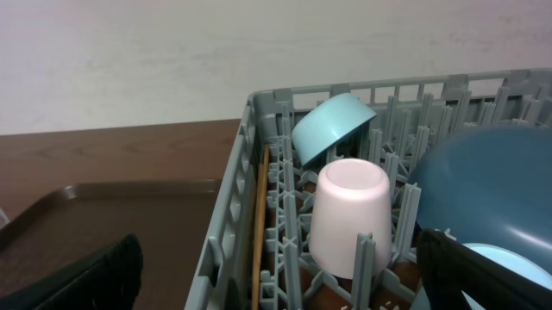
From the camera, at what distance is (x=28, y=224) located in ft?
1.24

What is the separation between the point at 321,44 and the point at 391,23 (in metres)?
0.13

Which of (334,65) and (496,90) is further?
(334,65)

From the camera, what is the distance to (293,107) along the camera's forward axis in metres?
0.48

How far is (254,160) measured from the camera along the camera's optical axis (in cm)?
38.8

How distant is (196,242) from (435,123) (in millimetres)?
412

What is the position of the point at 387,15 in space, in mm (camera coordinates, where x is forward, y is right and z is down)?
(513, 211, -257)

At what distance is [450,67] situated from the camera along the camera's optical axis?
0.55 meters

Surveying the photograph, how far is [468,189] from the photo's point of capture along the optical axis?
220 mm

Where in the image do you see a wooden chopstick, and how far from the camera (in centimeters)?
[260, 225], 30.4 centimeters

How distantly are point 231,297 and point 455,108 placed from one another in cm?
46.4

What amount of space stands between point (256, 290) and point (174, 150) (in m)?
0.36

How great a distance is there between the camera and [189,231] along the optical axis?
0.34 m

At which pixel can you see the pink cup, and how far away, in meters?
(349, 216), 0.214 meters

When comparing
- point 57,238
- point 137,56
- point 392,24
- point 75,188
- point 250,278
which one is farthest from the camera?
point 137,56

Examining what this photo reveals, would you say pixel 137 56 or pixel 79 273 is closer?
pixel 79 273

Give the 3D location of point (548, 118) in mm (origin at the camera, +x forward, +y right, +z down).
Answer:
(439, 435, -56)

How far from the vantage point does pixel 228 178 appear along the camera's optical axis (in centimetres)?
25.8

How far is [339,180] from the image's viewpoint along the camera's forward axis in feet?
0.74
